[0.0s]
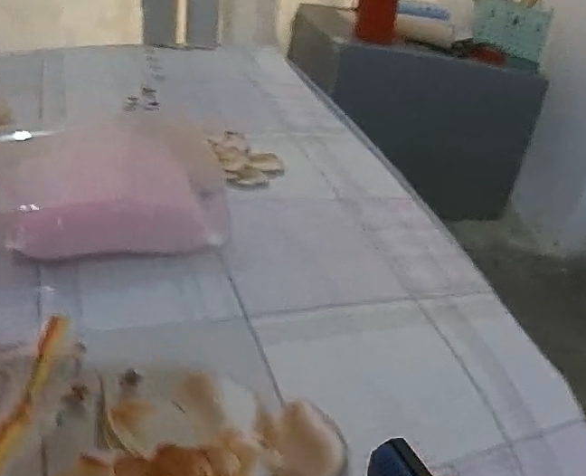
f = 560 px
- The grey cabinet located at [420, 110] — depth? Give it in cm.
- 112.9 centimeters
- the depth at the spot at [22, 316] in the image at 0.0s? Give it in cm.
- 23.4 centimeters
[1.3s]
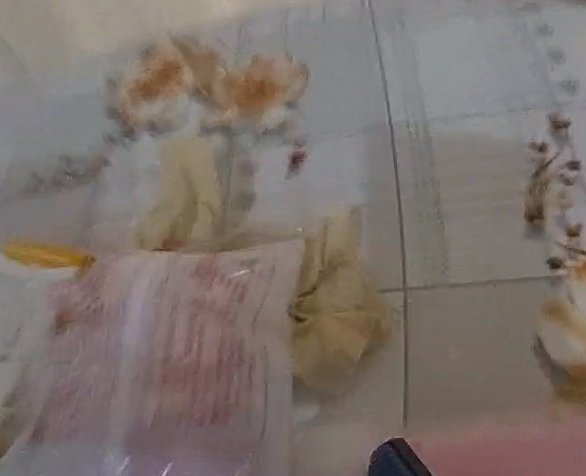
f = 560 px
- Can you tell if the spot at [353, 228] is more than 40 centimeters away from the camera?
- no
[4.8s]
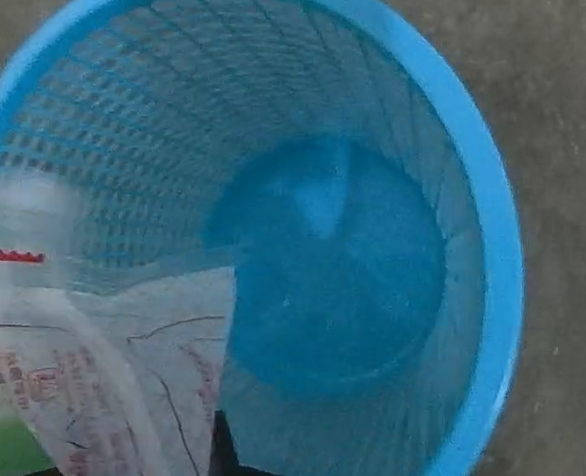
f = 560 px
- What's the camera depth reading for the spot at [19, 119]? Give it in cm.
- 23.3 centimeters
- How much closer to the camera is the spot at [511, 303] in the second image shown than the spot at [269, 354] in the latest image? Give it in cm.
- 14.2 centimeters
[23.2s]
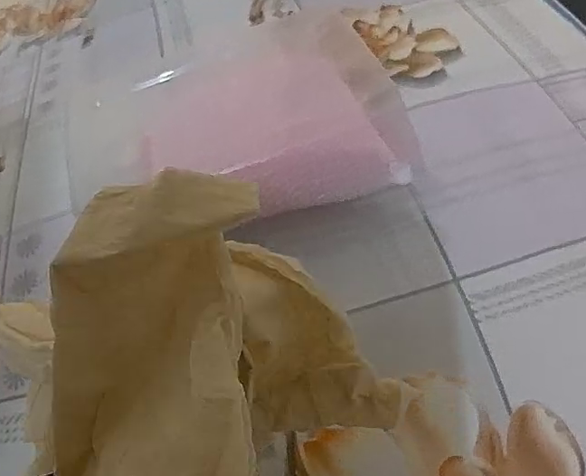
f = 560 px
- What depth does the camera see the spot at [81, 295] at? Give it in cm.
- 7.8 centimeters
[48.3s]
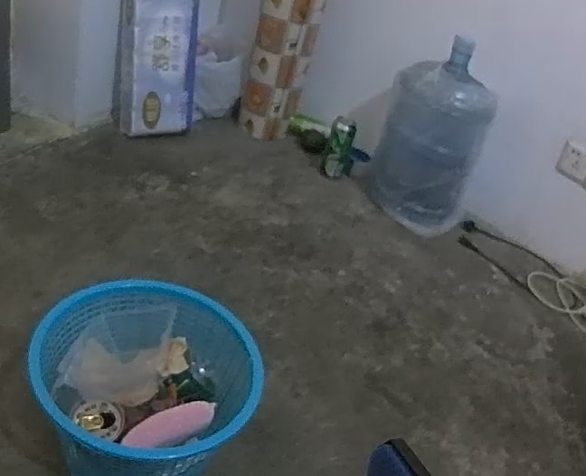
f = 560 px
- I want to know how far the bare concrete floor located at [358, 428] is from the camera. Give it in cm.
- 82.6 centimeters
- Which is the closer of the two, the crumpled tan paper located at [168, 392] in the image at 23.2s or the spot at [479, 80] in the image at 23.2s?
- the crumpled tan paper located at [168, 392] in the image at 23.2s
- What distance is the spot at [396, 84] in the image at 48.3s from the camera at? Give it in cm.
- 136.4 centimeters
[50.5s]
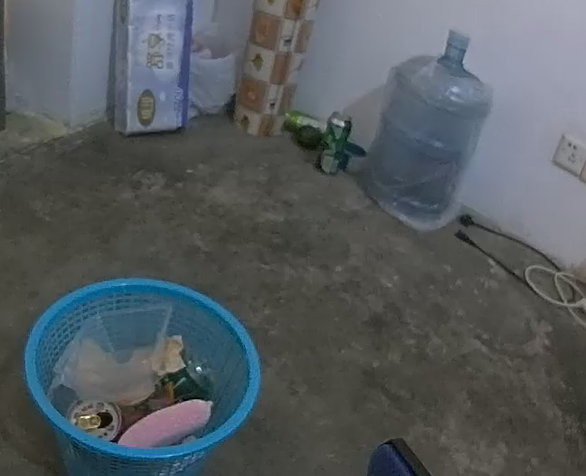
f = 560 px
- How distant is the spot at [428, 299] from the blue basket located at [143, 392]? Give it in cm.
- 76.5 centimeters
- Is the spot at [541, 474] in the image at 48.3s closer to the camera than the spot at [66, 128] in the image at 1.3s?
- no
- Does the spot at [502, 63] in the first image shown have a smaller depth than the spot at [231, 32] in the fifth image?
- yes
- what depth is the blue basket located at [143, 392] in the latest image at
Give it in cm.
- 52.9 centimeters
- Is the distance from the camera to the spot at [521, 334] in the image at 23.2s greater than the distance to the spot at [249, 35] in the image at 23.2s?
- no
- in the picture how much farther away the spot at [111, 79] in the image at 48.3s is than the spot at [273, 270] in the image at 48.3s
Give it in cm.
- 29.9 centimeters
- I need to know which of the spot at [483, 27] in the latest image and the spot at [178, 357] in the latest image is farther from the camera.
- the spot at [483, 27] in the latest image
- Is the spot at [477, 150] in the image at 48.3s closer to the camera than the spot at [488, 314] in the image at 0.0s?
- no
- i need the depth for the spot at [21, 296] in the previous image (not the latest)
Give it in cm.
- 84.1 centimeters
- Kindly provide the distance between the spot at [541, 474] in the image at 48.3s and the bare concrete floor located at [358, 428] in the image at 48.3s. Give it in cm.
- 36.5 centimeters
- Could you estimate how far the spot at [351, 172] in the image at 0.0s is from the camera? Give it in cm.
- 40.3 centimeters
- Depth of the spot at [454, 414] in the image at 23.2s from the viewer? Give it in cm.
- 17.4 centimeters
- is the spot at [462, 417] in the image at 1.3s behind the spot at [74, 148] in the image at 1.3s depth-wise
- no
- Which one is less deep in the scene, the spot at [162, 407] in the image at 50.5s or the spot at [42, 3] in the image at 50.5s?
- the spot at [162, 407] in the image at 50.5s
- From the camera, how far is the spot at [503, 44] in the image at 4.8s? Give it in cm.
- 34.1 centimeters
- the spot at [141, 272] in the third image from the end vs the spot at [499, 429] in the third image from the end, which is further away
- the spot at [499, 429] in the third image from the end
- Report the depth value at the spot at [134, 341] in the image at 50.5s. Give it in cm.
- 63.0 centimeters
